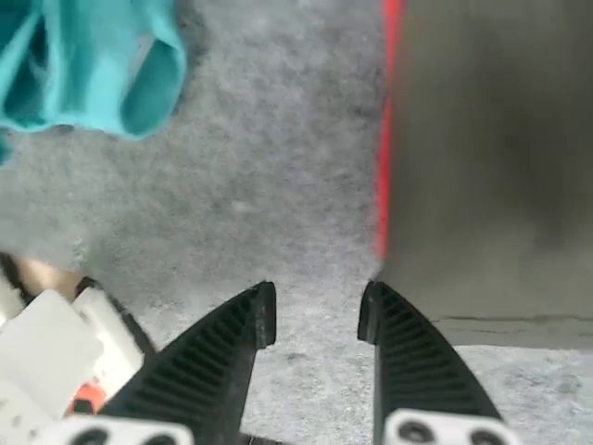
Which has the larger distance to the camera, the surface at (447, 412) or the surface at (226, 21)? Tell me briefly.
The surface at (226, 21) is further away.
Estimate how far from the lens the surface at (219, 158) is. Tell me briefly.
It's 18.8 centimetres away.
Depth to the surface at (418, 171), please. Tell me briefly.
About 18.0 centimetres from the camera.
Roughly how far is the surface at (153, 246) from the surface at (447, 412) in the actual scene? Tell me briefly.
16.6 centimetres or so.
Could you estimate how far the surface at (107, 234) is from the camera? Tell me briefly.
Approximately 20.5 centimetres.
